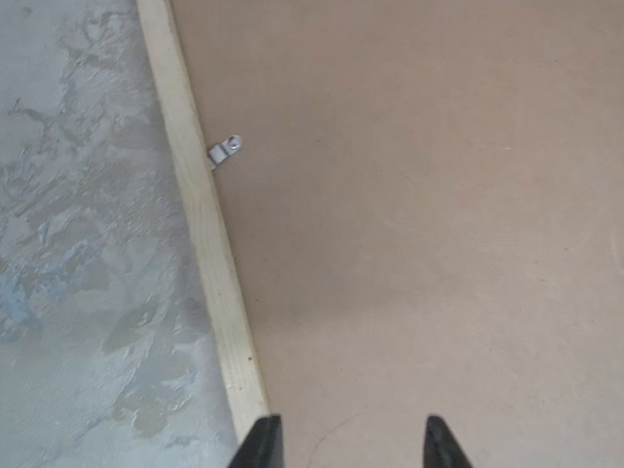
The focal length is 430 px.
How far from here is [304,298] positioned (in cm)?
21.2

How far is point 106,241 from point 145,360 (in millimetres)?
56

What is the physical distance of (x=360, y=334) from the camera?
0.21 meters

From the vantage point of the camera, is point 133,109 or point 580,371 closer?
point 580,371

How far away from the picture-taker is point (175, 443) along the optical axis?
20.9cm

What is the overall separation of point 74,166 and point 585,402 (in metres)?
0.27

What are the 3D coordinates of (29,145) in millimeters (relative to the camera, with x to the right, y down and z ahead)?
(-139, -42, 227)

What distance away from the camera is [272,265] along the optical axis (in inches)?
8.44

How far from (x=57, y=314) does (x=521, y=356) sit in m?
0.22

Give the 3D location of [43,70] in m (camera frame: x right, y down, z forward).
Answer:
(-0.137, -0.080, 0.231)

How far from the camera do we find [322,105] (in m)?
0.22

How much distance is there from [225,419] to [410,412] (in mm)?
84

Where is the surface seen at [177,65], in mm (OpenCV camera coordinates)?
(-69, -82, 226)

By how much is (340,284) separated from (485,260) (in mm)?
72

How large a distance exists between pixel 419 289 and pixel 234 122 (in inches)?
4.76

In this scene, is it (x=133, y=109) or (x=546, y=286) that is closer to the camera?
(x=546, y=286)

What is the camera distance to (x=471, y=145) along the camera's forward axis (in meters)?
0.21

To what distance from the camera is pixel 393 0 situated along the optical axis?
225mm

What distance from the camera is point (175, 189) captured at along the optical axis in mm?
221

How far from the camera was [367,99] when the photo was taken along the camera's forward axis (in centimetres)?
22.0
